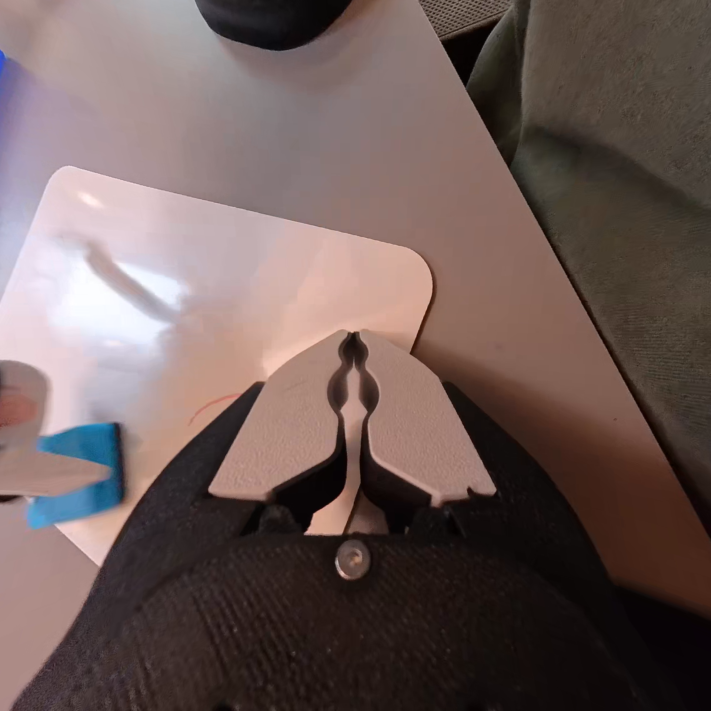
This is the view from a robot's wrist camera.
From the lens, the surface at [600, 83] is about 0.099 m away.
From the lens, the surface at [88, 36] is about 0.253 m away.
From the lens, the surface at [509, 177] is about 0.137 m away.
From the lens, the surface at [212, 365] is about 0.173 m away.
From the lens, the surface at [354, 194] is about 0.161 m away.
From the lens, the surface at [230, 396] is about 0.167 m away.
